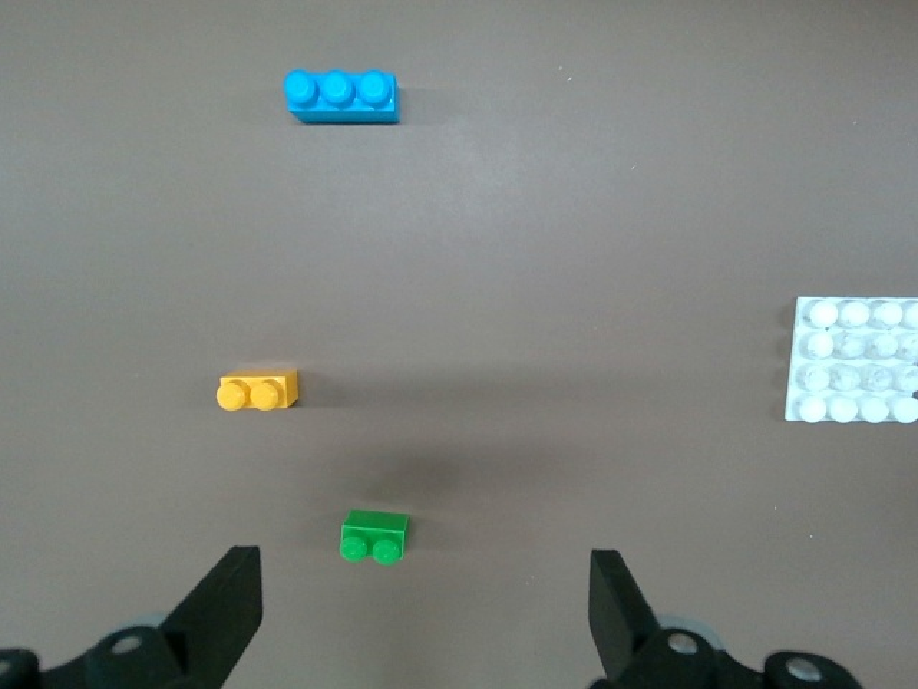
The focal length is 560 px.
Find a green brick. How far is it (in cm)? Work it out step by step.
Position in the image: (377, 534)
Edge pixels: (341, 533), (405, 540)
Span in pixels = sqrt((405 - 341)^2 + (540 - 533)^2) = 64 px
Real span ≈ 6.3 cm
Distance = focal length * real span / span in pixels = 560 * 6.3 / 64 = 55.1 cm
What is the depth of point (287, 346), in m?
0.556
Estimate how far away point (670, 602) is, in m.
0.601
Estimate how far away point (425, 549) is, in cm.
59.1
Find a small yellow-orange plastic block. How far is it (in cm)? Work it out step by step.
Position in the image: (266, 391)
Edge pixels: (217, 390), (297, 390)
Span in pixels = 297 - 217 = 80 px
Real span ≈ 7.3 cm
Distance = focal length * real span / span in pixels = 560 * 7.3 / 80 = 51.1 cm
